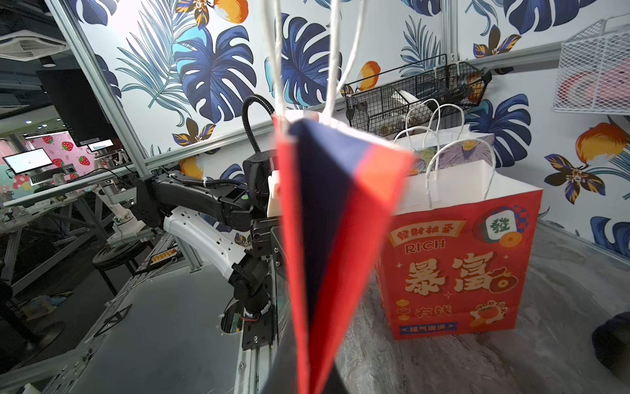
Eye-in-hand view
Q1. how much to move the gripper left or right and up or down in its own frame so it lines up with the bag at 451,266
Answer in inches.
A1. Right by 9.0in, down by 6.5in

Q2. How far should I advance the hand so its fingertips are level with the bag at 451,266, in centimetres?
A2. Approx. 20.3cm

